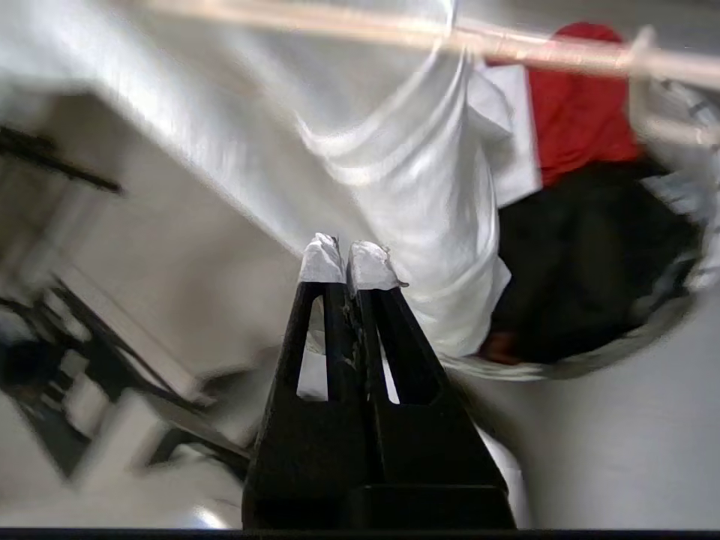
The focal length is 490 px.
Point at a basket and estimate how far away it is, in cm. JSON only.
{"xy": [679, 103], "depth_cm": 45.1}
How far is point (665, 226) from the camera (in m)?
0.447
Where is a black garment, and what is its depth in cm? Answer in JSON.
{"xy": [595, 238], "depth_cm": 45.8}
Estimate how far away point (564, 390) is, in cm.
73.2
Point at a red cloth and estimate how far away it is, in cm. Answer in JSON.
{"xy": [579, 102], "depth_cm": 46.3}
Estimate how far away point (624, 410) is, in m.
0.693
